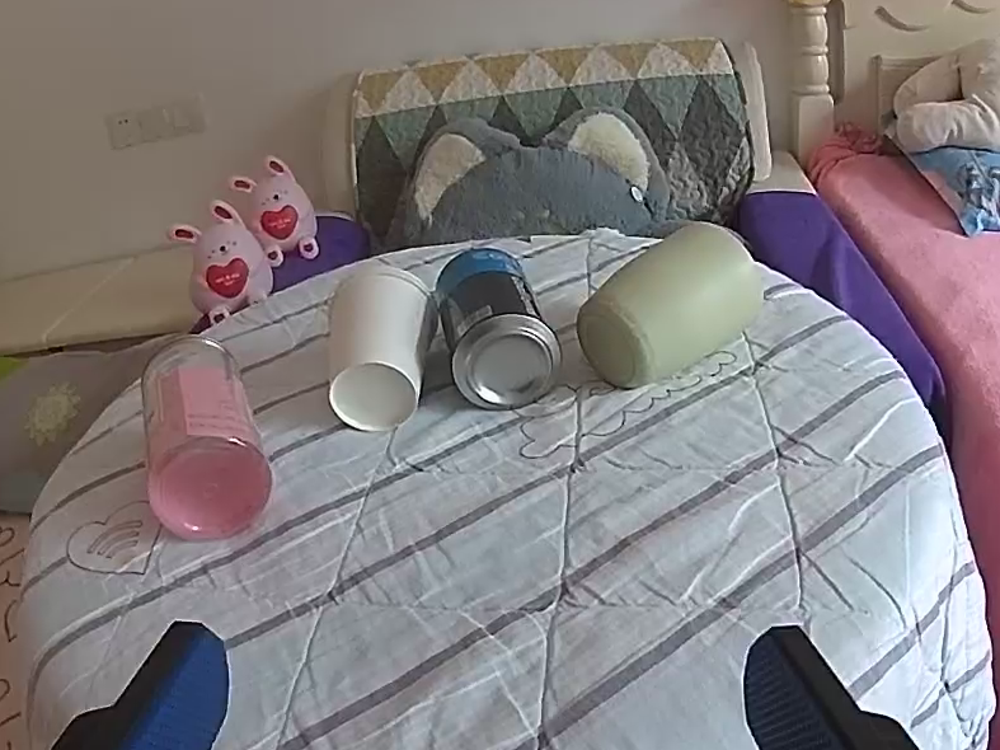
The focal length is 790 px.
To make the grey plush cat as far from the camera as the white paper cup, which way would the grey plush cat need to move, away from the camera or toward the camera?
Toward the camera

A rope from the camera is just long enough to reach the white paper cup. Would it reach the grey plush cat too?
No

